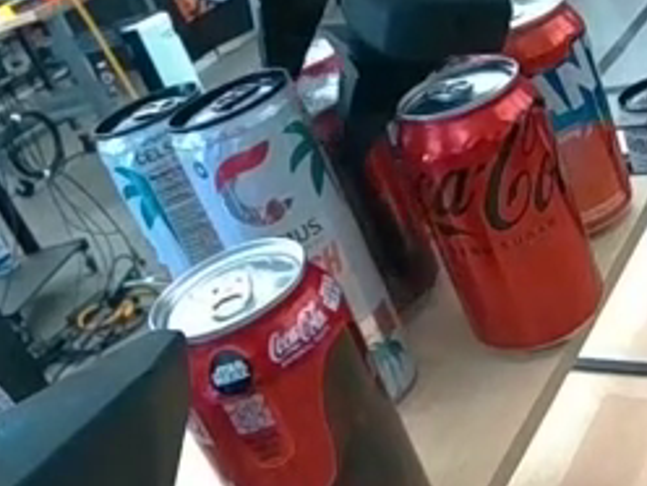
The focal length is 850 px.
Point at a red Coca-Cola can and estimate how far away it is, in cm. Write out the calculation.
Location: (478, 147)
Endpoints: (432, 227), (563, 184)
Size in the image = sqrt((563 - 432)^2 + (227 - 184)^2) = 138 px
True size ≈ 6.0 cm
Distance = focal length * true size / size in the image = 850 * 6.0 / 138 = 37.0 cm
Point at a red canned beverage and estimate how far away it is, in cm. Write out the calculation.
Location: (298, 427)
Endpoints: (212, 464), (380, 388)
Size in the image = sqrt((380 - 212)^2 + (464 - 388)^2) = 184 px
True size ≈ 5.9 cm
Distance = focal length * true size / size in the image = 850 * 5.9 / 184 = 27.3 cm
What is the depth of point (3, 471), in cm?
6.8
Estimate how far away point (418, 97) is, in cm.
36.8
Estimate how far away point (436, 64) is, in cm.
37.3
